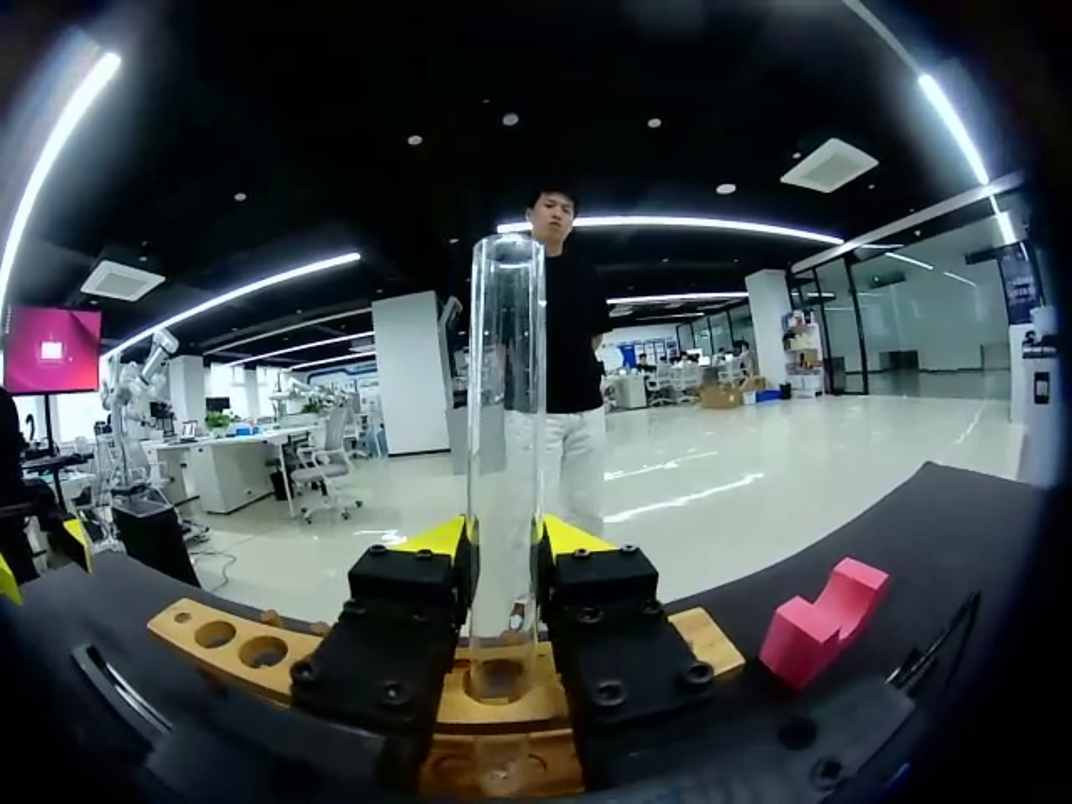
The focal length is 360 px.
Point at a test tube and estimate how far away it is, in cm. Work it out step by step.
Pixel: (508, 394)
Opposite edges: (468, 469), (541, 469)
Size in the image = 541 - 468 = 73 px
True size ~ 1.9 cm
Distance from the camera = focal length * true size / size in the image = 360 * 1.9 / 73 = 9.4 cm
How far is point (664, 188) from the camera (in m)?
3.141
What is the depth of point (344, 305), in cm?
499.6
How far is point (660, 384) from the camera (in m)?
5.639
